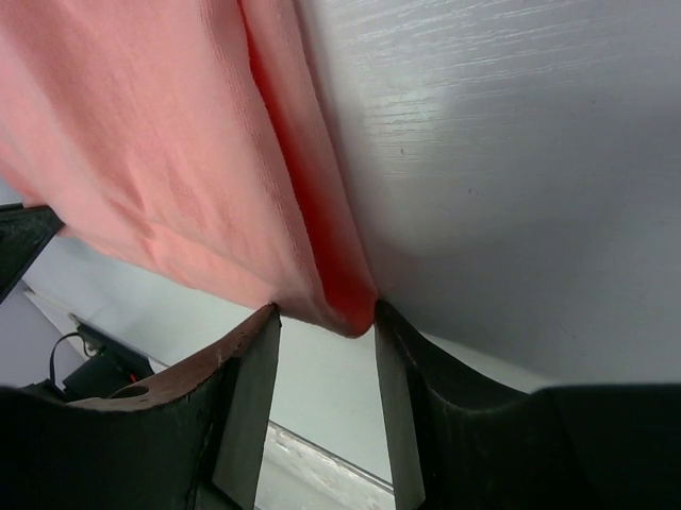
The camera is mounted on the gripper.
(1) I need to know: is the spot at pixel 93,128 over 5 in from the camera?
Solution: yes
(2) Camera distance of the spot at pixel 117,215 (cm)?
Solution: 20 cm
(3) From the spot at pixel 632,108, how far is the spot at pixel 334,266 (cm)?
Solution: 9 cm
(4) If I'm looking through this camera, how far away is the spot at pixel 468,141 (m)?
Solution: 0.09 m
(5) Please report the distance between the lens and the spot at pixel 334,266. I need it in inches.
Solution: 5 in
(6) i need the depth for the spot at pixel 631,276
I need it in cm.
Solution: 9 cm
